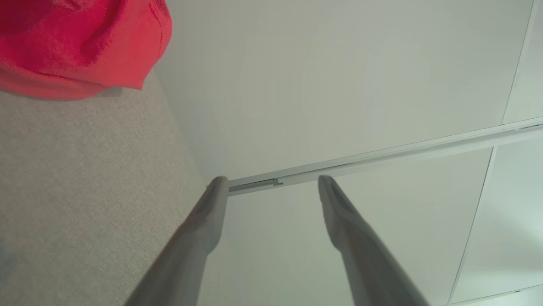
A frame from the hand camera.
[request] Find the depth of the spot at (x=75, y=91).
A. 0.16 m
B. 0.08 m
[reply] A
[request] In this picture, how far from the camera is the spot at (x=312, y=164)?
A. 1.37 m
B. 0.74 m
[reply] B
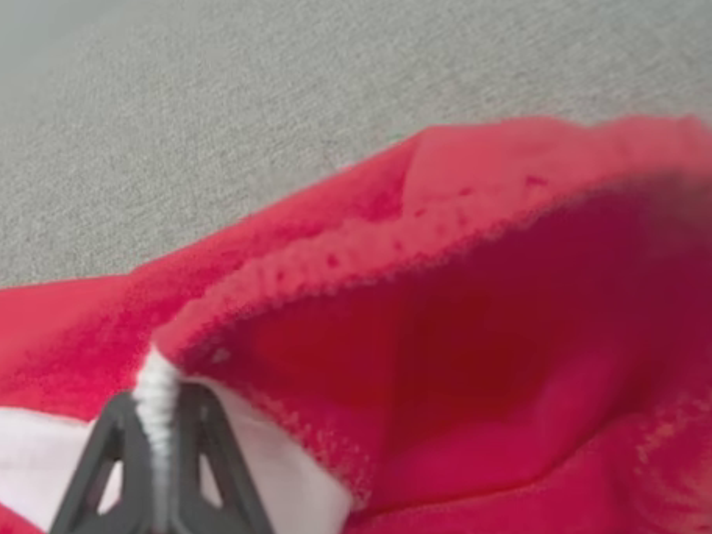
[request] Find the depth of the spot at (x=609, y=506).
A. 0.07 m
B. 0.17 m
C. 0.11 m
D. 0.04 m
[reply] C
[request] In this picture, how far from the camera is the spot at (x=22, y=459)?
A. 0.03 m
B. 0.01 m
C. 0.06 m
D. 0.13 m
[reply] D
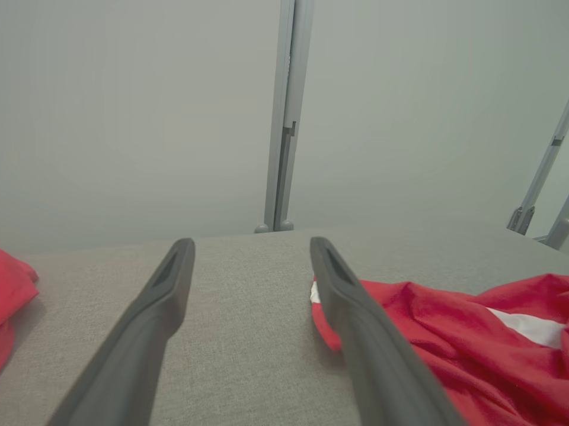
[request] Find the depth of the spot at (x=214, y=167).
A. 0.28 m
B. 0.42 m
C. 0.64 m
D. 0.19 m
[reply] C
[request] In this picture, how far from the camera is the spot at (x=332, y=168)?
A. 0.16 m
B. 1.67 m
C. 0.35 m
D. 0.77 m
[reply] D
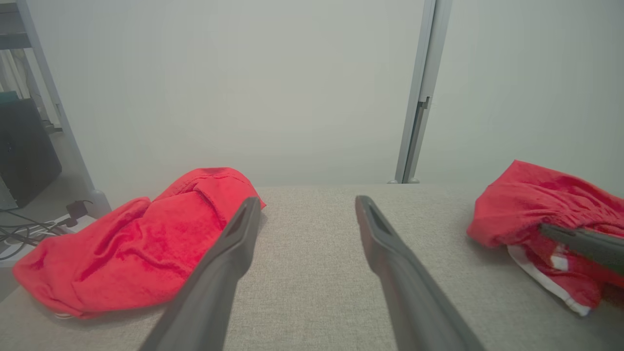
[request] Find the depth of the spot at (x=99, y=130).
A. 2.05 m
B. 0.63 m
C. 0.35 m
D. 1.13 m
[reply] B
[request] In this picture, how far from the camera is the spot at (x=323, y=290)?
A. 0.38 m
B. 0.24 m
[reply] B
